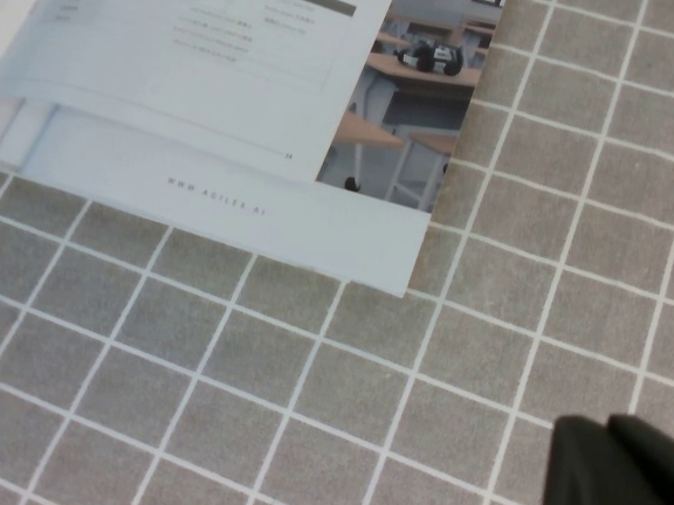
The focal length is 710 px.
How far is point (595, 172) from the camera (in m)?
0.370
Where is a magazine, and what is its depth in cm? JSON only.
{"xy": [414, 112], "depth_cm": 37.7}
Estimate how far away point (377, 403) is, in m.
0.333
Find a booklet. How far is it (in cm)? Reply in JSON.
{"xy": [227, 199], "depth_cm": 36.6}
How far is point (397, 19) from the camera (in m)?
0.400
